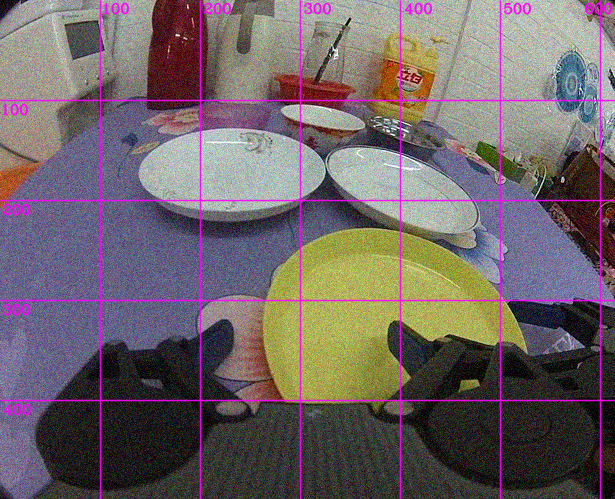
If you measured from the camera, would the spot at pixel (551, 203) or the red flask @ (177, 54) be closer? the red flask @ (177, 54)
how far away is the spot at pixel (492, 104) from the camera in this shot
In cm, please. 76.9 centimetres
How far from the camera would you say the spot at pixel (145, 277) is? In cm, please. 17.2 centimetres
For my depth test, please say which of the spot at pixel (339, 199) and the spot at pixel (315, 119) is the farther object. the spot at pixel (315, 119)
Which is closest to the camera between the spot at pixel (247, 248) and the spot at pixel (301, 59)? the spot at pixel (247, 248)
